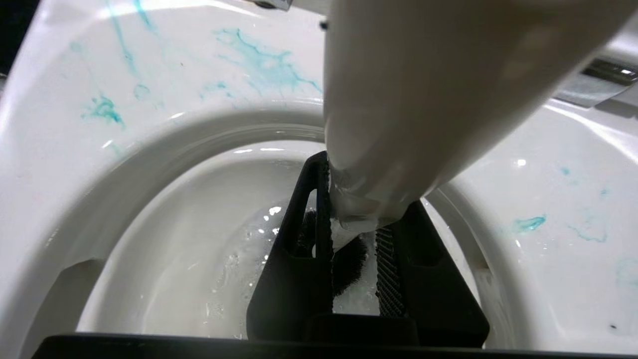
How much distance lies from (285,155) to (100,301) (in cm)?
17.4

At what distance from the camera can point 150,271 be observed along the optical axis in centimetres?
26.4

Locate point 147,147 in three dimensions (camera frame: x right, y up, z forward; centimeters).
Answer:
(-9.9, 1.8, 18.3)

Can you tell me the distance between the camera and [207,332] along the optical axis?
30.0cm

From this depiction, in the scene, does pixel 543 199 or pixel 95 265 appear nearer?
pixel 543 199

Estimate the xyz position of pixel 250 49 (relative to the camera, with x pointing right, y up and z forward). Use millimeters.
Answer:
(-39, 73, 180)

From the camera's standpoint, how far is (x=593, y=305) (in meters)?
0.162

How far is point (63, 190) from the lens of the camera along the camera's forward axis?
0.175 m

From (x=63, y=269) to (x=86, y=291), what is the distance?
38mm

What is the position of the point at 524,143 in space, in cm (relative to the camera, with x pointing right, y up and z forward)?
(11.0, 1.9, 17.0)

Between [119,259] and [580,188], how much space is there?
30.2 centimetres

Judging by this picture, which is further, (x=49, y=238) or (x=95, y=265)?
(x=95, y=265)

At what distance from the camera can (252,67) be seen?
17.9cm

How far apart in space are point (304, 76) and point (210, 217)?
16.3cm

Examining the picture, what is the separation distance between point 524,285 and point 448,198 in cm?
6.0

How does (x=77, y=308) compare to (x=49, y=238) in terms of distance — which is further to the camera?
(x=77, y=308)

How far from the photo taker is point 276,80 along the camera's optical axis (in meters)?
0.178

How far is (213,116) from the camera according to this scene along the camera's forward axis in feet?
0.598

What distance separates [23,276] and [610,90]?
0.321 meters

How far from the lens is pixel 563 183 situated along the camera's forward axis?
0.167 meters

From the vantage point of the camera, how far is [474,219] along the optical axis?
179 mm
